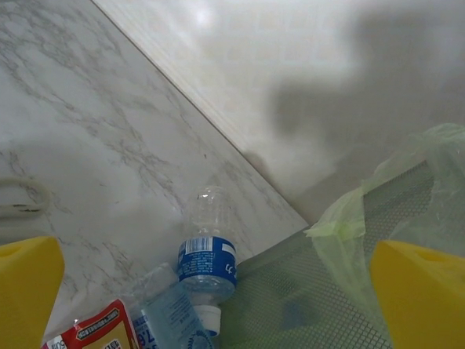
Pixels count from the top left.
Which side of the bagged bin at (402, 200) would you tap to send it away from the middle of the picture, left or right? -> left
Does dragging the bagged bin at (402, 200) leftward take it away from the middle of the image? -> no
